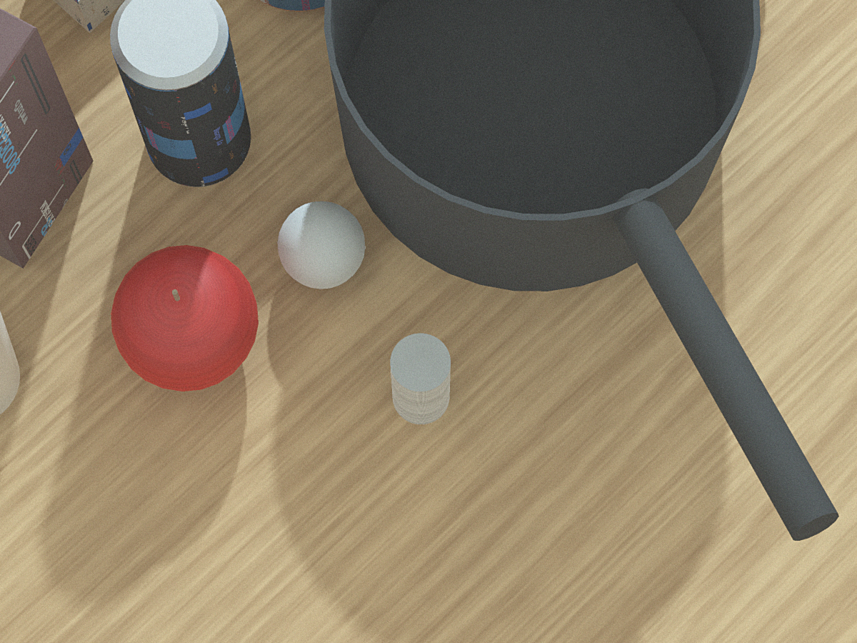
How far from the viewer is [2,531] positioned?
3.336ft

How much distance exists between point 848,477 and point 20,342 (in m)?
0.410

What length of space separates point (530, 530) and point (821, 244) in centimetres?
20.7

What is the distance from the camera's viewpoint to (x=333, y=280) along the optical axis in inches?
40.35

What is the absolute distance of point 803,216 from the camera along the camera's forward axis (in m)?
1.062

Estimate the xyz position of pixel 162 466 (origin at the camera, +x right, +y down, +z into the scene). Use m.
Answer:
(-0.129, 0.070, 1.026)

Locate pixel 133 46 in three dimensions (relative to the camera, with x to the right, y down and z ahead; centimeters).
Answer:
(-13.2, -12.2, 94.3)

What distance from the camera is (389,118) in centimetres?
107.3

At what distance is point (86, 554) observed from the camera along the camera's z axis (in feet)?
3.326

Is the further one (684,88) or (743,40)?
(684,88)

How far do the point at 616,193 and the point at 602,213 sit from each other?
0.123 m

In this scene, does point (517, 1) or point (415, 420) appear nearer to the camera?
point (415, 420)

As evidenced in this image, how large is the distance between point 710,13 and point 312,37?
20.4 centimetres

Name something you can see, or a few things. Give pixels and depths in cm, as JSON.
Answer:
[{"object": "can", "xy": [183, 87], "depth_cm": 94.2}, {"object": "cylinder", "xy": [421, 378], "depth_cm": 97.3}]

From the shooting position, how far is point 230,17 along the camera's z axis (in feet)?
3.587

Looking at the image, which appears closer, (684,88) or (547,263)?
(547,263)

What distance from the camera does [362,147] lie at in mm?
977

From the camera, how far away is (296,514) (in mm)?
1019
